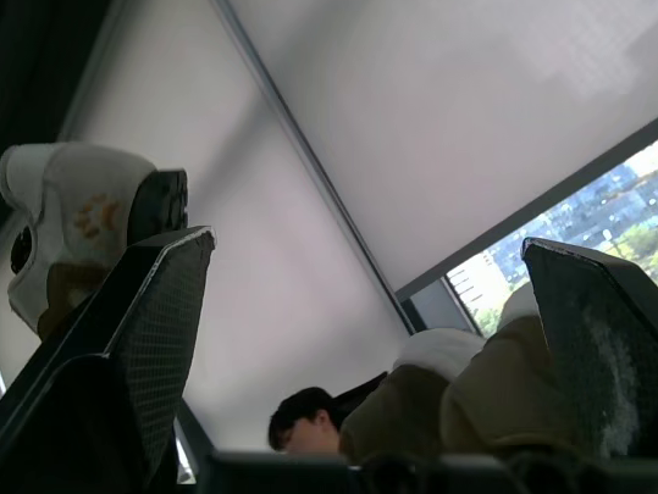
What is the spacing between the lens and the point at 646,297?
70 millimetres

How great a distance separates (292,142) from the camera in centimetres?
121.7

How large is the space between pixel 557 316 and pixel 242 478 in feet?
0.222

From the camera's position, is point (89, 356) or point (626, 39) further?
point (626, 39)

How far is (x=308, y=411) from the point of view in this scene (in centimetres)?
96.2

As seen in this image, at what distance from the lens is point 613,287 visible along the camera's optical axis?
0.237ft

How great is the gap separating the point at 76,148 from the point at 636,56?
33.35 inches

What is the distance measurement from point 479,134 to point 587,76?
207 millimetres

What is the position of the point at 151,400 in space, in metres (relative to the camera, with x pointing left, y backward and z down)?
(0.027, -0.074, 0.023)

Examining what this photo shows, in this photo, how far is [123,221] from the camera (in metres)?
0.153

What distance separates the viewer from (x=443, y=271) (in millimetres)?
1023

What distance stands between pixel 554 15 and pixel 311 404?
0.844 m

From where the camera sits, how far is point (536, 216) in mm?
881

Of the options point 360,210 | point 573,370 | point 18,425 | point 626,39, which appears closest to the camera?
point 18,425

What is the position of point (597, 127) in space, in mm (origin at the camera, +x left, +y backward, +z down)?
(-452, -785, -201)

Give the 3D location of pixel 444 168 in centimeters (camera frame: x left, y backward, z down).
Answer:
(-23.6, -96.7, -16.0)

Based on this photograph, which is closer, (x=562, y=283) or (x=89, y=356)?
(x=89, y=356)

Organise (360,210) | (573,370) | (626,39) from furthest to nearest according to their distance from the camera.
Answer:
(360,210)
(626,39)
(573,370)

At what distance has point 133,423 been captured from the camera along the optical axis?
69 millimetres

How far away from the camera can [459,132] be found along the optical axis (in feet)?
3.057

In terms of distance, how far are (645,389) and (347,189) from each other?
3.533ft
